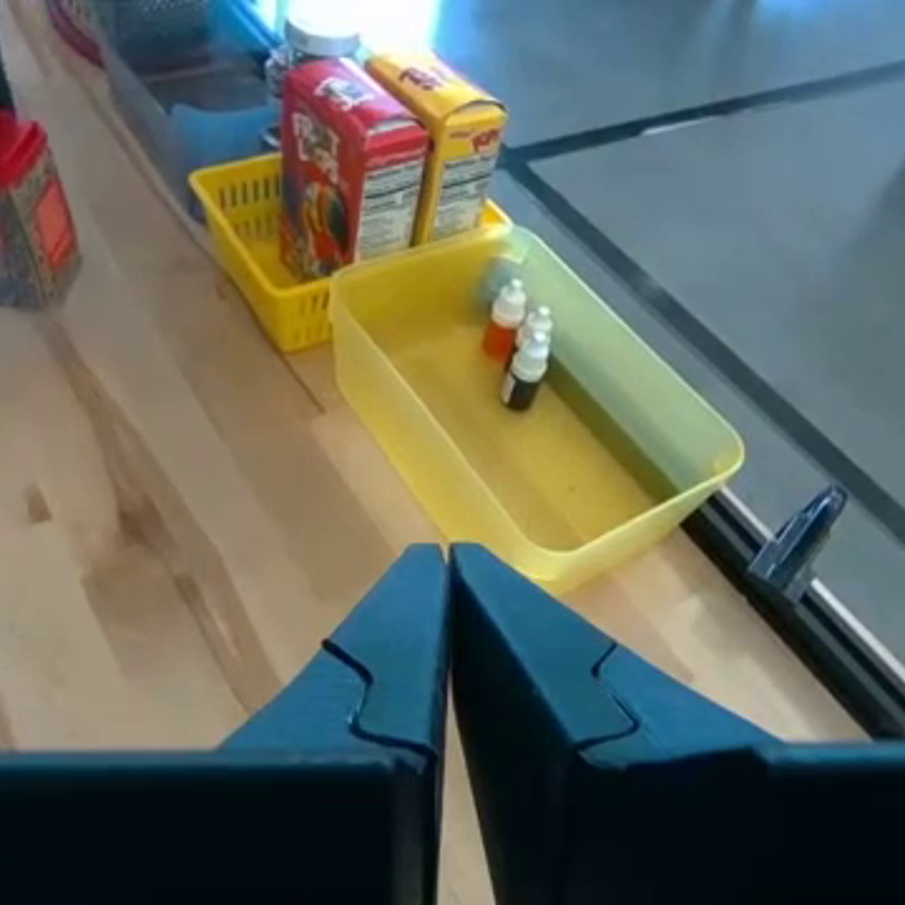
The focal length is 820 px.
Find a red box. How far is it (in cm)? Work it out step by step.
Pixel: (353, 137)
Endpoints: (354, 64), (354, 260)
Apparent span = 260 - 64 = 196 px
Real span ≈ 9.5 cm
Depth = focal length * real span / apparent span = 820 * 9.5 / 196 = 39.7 cm
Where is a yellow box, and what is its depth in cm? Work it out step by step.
Pixel: (453, 109)
Endpoints: (427, 54), (473, 227)
Apparent span = sqrt((473 - 427)^2 + (227 - 54)^2) = 179 px
Real span ≈ 9.0 cm
Depth = focal length * real span / apparent span = 820 * 9.0 / 179 = 41.2 cm
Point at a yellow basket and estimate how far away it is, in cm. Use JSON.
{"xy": [235, 187], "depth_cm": 46.5}
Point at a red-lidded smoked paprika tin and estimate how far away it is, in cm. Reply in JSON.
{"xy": [1, 255], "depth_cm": 37.1}
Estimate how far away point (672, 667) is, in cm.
36.5
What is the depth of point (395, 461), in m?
0.41
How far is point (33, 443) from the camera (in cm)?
39.5
